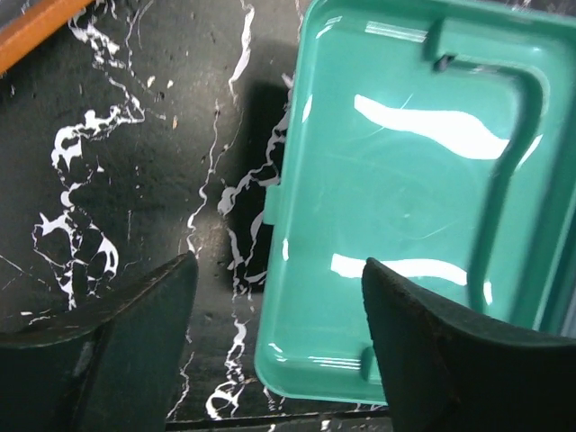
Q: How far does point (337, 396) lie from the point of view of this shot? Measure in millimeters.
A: roughly 201 millimeters
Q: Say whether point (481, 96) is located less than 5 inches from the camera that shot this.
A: no
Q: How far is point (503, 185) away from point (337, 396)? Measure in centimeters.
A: roughly 15.3 centimeters
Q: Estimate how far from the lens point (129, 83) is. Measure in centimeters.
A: roughly 21.9 centimeters
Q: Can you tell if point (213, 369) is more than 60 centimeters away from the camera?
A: no
